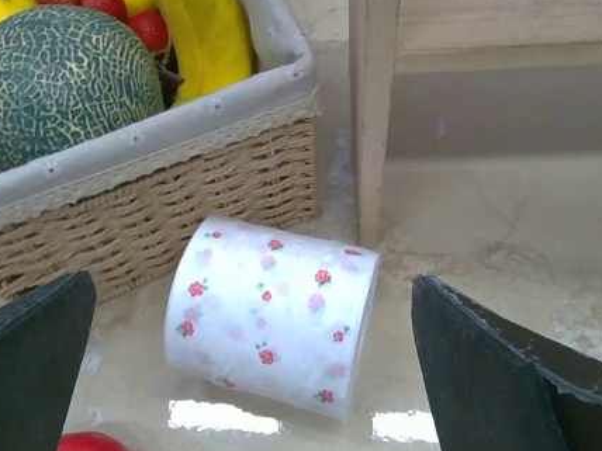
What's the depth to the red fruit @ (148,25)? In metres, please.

Around 0.447m.

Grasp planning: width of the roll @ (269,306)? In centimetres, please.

I'd put it at 11.6cm.

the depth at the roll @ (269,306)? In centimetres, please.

Maybe 31.7cm.

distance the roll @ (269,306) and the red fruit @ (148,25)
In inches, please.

About 10.3in.

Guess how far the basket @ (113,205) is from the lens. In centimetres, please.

I'd say 35.0cm.

